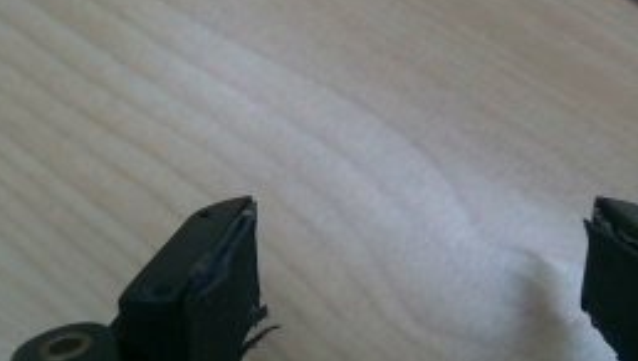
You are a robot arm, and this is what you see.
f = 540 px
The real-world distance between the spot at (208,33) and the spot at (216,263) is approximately 3.7 inches.
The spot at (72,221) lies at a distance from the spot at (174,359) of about 3.6 inches.
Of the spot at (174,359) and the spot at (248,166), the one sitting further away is the spot at (248,166).
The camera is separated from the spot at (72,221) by 5.7 inches.
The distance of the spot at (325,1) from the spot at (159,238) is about 3.1 inches.
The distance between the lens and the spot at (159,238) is 5.5 inches.
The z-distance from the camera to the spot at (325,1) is 6.0 inches.
